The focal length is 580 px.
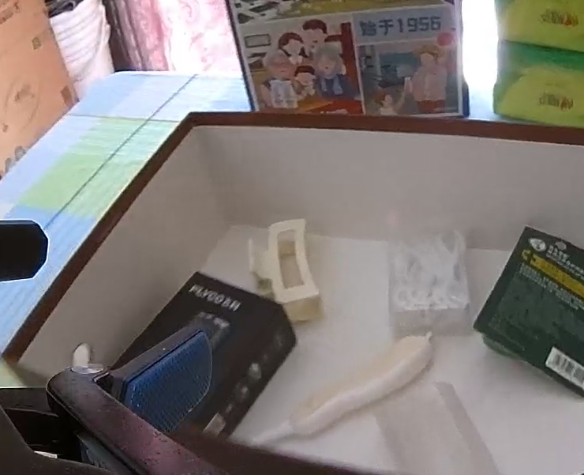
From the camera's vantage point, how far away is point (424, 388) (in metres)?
0.36

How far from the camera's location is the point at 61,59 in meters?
1.42

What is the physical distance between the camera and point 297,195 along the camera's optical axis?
0.46 m

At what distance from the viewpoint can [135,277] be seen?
0.40m

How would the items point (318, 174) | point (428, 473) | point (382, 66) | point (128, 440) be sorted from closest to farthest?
point (128, 440), point (428, 473), point (318, 174), point (382, 66)

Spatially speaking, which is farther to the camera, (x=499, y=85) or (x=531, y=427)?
(x=499, y=85)

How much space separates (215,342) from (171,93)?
428mm

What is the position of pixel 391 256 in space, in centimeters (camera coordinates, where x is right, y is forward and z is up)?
(7.0, 41.8, -1.4)

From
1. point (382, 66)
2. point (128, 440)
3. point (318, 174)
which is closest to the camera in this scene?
point (128, 440)

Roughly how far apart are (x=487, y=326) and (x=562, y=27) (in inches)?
11.43

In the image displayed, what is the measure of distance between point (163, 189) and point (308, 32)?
217mm

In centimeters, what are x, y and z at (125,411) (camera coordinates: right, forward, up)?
(-2.5, 8.3, -2.6)

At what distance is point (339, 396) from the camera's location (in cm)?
35.7

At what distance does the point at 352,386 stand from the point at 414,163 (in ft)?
0.52

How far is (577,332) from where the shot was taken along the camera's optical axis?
341mm

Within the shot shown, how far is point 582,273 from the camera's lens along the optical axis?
0.37 meters

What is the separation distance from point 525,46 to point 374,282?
262mm

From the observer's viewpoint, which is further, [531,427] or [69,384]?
[531,427]

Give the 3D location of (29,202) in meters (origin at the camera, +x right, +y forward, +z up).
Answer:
(-0.294, 0.610, 0.032)

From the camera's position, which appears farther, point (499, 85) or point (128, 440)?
point (499, 85)

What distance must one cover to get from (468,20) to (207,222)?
326mm

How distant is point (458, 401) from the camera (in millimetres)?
345

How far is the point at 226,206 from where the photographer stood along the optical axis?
49.4 centimetres
